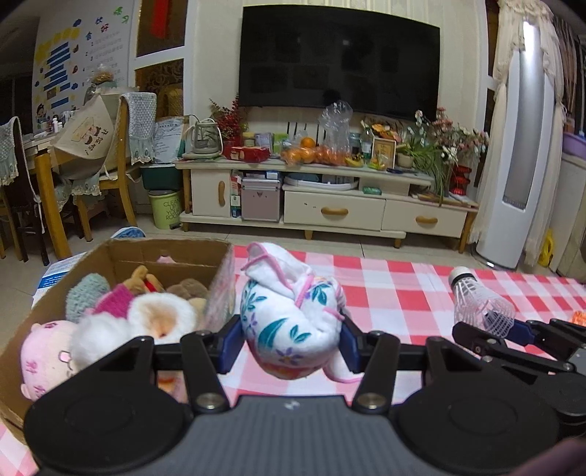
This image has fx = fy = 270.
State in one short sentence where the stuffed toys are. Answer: The stuffed toys are in the open cardboard box.
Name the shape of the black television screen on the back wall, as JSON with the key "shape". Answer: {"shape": "rectangle"}
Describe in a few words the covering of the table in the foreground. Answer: A pink and white checkered tablecloth
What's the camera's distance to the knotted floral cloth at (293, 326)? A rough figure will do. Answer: 0.12m
